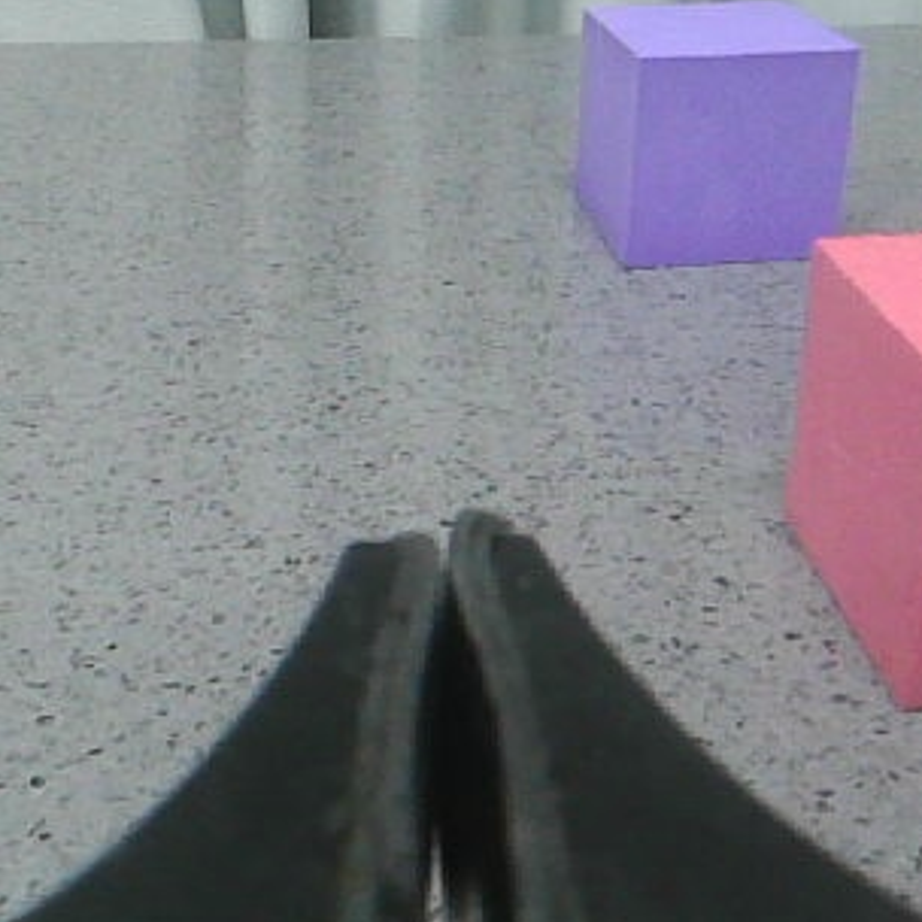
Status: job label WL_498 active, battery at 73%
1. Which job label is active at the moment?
The active job label is WL_498.
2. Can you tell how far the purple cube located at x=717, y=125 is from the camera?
39.4 centimetres from the camera.
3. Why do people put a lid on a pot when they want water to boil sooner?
The lid traps heat and steam, so the water warms up faster.
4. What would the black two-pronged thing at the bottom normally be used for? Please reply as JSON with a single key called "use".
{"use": "gripping and picking up objects"}
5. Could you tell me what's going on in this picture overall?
A black gripper with its two fingers close together points across a grey speckled surface. A purple cube sits further back on the right, and a pink block is closer, partly cut off by the right edge.
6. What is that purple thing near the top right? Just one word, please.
Cube
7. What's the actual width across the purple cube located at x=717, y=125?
Maybe 8.1 centimetres.
